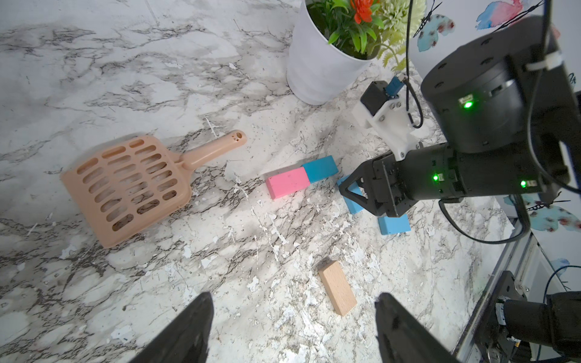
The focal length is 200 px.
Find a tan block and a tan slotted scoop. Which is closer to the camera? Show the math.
Tan block: pixel (338, 287), depth ~ 27.4 cm
Tan slotted scoop: pixel (125, 185), depth ~ 20.8 cm
Comparison: 20.8 < 27.4
Answer: tan slotted scoop
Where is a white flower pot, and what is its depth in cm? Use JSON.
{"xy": [321, 69], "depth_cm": 28.9}
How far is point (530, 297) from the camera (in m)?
0.464
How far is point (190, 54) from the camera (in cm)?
30.6
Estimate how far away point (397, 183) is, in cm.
23.1
